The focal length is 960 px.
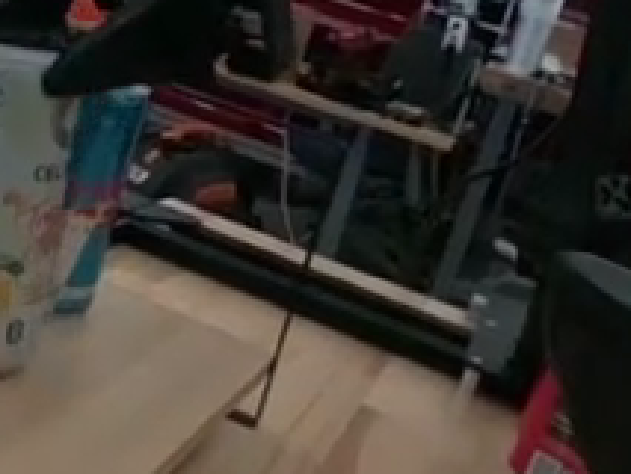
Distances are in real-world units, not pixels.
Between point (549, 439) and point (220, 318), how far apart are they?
25.3cm

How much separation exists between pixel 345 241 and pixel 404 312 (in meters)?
2.741

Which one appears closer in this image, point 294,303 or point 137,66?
point 137,66

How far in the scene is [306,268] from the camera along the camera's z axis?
851 mm

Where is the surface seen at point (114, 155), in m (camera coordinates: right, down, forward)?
(-0.111, -0.045, 0.516)

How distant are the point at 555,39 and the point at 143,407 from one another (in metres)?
2.681

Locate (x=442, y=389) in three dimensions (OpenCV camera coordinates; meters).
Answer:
(0.093, 0.113, 0.757)

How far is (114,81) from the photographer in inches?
16.03

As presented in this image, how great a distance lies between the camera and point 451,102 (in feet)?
9.868

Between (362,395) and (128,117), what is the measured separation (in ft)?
0.941

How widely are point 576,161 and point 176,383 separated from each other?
0.352m

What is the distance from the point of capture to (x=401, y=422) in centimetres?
67.5

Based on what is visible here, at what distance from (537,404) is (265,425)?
0.177 m

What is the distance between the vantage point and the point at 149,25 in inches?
16.06

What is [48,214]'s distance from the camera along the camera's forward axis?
43.5cm

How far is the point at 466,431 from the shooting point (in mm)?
700

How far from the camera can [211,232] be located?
0.889 m

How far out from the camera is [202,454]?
54.8cm

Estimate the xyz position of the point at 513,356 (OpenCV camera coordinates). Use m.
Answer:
(0.150, 0.091, 0.779)
